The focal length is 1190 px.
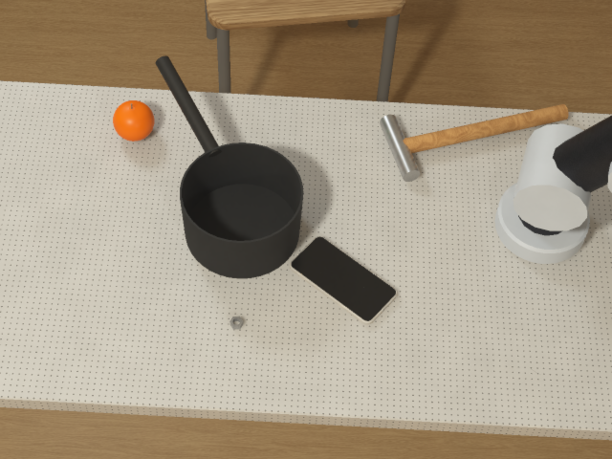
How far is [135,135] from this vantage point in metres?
1.75

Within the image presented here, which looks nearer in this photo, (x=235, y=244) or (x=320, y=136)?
(x=235, y=244)

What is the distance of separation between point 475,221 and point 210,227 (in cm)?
38.5

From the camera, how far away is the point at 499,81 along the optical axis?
10.138ft

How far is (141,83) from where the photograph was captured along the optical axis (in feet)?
10.00

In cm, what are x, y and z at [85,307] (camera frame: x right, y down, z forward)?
(-30.2, 10.7, 162.4)

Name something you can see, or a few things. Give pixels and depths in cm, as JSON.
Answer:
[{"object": "pot", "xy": [235, 199], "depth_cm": 172.9}, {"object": "hammer", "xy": [459, 135], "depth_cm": 178.6}]

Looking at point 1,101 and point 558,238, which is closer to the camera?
point 558,238

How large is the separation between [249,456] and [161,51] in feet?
3.82

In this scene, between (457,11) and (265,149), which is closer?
(265,149)

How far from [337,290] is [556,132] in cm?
36.8

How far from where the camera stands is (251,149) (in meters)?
1.68

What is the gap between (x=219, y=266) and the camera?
5.377ft

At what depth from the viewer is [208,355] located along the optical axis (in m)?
1.59

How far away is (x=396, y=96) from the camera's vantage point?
3051 millimetres

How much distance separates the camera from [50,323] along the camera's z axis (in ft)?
5.27

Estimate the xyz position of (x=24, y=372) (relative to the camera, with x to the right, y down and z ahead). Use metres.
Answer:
(-0.372, 0.189, 1.565)

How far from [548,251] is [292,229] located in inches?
14.26
